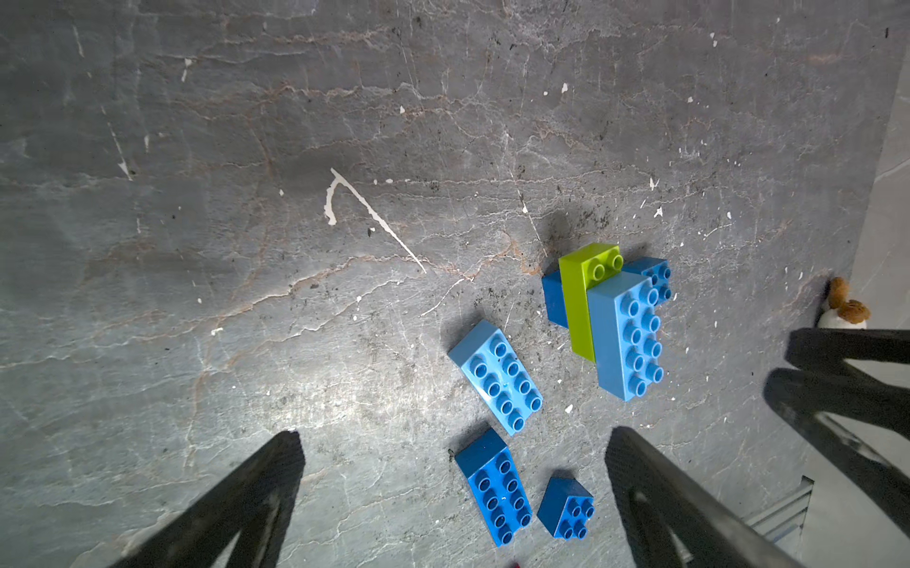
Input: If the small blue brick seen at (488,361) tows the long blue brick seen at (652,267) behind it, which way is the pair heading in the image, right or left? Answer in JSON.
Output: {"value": "left"}
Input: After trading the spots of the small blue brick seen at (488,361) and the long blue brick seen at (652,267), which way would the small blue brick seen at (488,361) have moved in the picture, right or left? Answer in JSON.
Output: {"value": "right"}
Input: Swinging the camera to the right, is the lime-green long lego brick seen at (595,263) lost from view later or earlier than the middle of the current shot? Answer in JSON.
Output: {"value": "later"}
